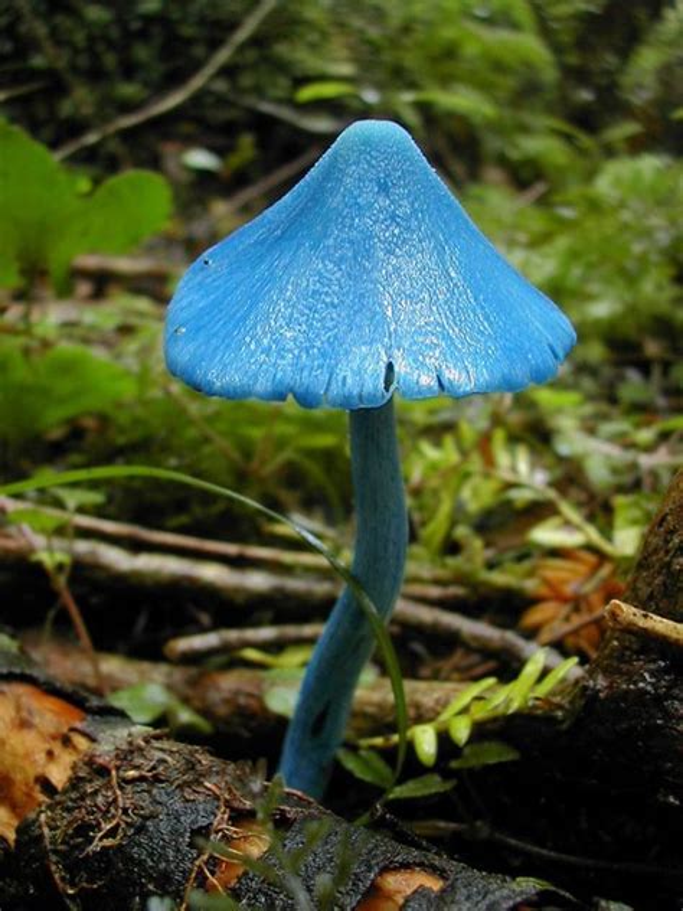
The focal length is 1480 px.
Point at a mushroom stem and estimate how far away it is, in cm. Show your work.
Location: (346, 613)
Edges: (306, 792), (392, 402)
Size in pixels = sqrt((392 - 306)^2 + (792 - 402)^2) = 399 px
True size ≈ 3.9 cm
Depth = focal length * true size / size in pixels = 1480 * 3.9 / 399 = 14.5 cm
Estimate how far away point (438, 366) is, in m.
0.12
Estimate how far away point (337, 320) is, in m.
0.12
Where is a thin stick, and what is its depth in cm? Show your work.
Location: (239, 639)
Edges: (164, 650), (323, 627)
Size in pixels = sqrt((323 - 164)^2 + (650 - 627)^2) = 161 px
True size ≈ 1.8 cm
Depth = focal length * true size / size in pixels = 1480 * 1.8 / 161 = 16.5 cm
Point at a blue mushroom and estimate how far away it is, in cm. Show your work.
Location: (362, 345)
Edges: (316, 794), (379, 126)
Size in pixels = sqrt((379 - 316)^2 + (794 - 126)^2) = 671 px
True size ≈ 5.9 cm
Depth = focal length * true size / size in pixels = 1480 * 5.9 / 671 = 13.0 cm
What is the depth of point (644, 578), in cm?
13.5
